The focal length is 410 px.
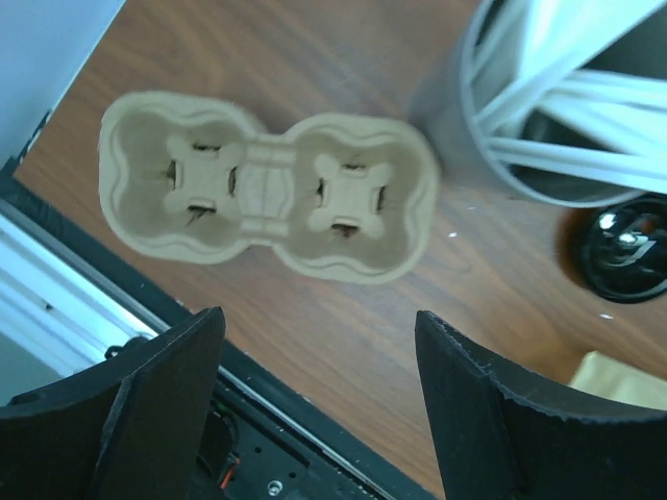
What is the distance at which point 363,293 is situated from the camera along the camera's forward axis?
343 mm

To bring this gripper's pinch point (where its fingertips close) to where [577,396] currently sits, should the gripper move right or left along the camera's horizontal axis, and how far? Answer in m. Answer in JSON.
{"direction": "right", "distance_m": 0.054}

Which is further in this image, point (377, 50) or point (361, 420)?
point (361, 420)

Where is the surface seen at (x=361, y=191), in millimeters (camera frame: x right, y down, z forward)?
(15, -45, 296)

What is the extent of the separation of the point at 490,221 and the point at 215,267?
0.230 metres

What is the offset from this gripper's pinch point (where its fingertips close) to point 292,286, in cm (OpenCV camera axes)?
(-3.2, 0.4, 19.5)

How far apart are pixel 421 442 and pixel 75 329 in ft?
1.067

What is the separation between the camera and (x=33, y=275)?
0.344 m

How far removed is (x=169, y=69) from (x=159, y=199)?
10.5 cm

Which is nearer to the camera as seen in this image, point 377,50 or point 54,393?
point 54,393

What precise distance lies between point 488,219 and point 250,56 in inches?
8.86

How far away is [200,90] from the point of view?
1.027ft

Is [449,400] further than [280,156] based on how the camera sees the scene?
No

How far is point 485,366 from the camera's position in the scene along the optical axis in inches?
3.71

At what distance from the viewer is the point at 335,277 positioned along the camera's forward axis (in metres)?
0.268

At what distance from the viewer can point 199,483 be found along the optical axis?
0.257 m

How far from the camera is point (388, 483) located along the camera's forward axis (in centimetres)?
38.1

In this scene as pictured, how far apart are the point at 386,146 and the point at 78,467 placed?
0.738ft

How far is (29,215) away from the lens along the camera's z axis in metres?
0.340

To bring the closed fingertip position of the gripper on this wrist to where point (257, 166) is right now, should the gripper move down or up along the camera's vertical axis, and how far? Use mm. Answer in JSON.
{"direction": "up", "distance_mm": 79}

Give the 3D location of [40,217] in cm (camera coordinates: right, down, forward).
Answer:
(-25.4, -3.1, 34.0)

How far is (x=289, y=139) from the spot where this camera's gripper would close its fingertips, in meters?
0.140

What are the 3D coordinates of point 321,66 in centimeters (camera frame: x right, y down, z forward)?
(-1.4, -14.2, 30.7)

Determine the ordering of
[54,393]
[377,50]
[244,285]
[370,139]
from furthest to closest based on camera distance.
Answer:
[244,285]
[377,50]
[370,139]
[54,393]

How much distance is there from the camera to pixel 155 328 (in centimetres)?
35.4

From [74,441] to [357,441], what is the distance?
0.344 metres

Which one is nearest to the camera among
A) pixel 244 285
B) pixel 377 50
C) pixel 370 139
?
pixel 370 139
